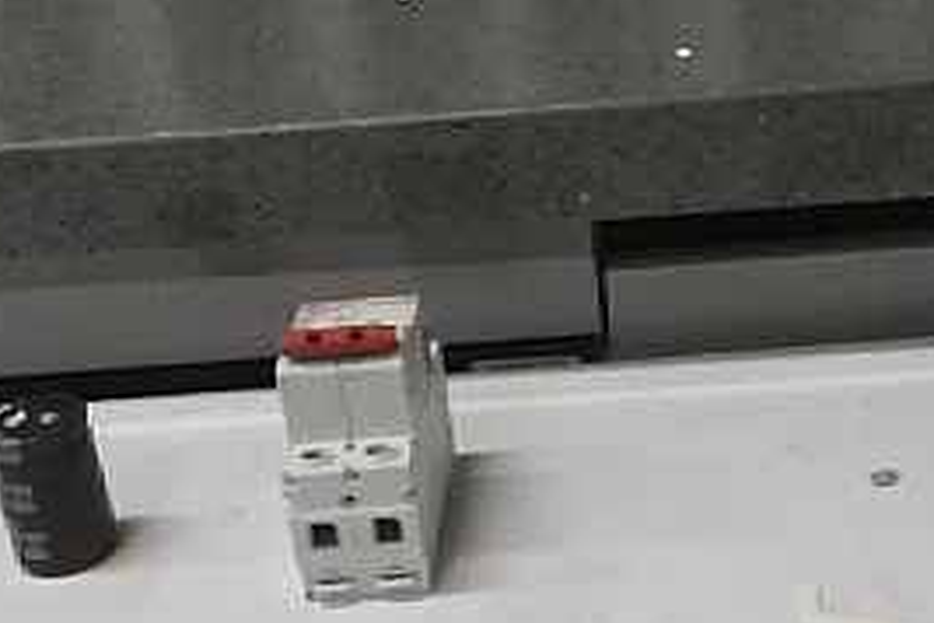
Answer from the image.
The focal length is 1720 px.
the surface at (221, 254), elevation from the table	5.2 cm
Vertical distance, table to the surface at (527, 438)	0.0 cm
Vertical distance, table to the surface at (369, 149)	8.9 cm
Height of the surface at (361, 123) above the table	9.7 cm
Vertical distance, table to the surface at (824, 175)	6.8 cm
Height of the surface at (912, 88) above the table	9.4 cm
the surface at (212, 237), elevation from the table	6.3 cm
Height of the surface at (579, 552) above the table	0.0 cm
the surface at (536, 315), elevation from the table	1.8 cm
